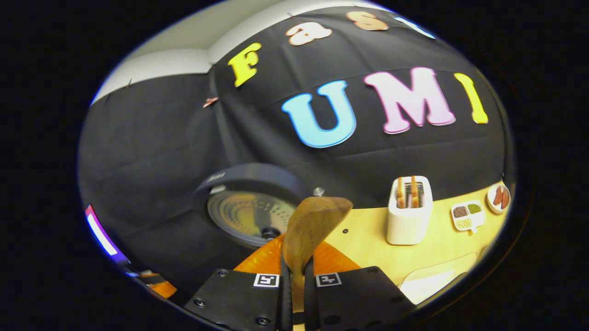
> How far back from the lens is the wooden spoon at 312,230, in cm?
The wooden spoon at 312,230 sits about 8.3 centimetres away.
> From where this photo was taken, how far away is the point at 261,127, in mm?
Around 762 millimetres.
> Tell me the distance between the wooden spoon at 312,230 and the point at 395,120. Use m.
Close to 0.601 metres.
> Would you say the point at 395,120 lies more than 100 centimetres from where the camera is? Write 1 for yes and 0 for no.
0
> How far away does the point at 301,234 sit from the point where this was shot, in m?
Maybe 0.085 metres.
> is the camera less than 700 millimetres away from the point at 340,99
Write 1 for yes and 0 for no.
1
